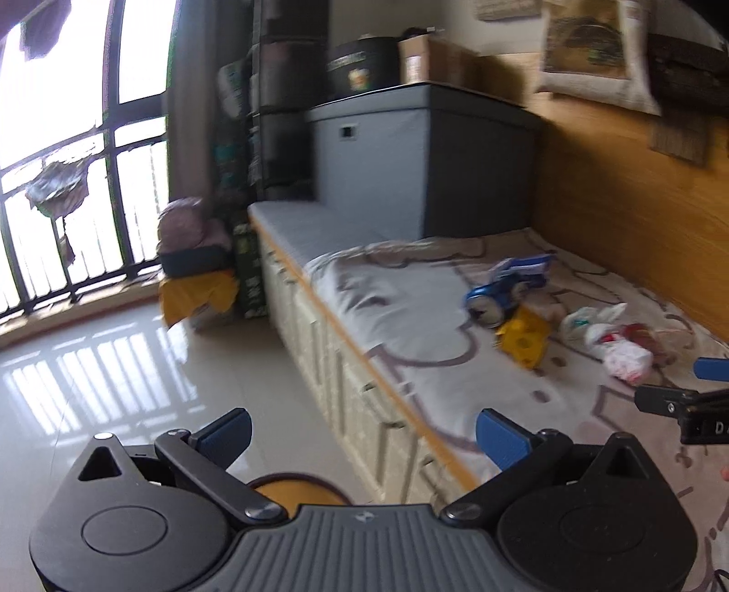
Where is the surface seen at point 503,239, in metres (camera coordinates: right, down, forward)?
(0.332, -0.223, 0.742)

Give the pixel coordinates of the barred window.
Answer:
[69, 182]

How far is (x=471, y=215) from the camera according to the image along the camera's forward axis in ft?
2.278

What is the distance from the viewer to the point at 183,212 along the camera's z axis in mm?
1180

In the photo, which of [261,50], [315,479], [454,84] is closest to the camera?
[315,479]

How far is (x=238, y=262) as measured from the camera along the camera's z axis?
1.361m

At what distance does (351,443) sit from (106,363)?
1229mm

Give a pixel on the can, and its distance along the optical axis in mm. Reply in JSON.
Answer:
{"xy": [490, 303], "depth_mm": 421}

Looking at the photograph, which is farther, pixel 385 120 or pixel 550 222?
pixel 550 222

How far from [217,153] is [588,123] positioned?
1578mm

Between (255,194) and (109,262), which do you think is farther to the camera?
(109,262)

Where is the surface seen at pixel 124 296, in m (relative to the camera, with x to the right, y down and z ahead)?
(-1.396, -0.212, 1.617)

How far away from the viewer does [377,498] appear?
0.686 m

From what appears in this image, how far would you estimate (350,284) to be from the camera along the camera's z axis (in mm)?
530

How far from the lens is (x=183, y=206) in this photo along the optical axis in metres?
1.182

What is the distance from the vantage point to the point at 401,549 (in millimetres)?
51

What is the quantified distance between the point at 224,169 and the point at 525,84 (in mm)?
1375

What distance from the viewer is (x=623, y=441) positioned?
76 mm

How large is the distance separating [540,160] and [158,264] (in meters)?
1.974
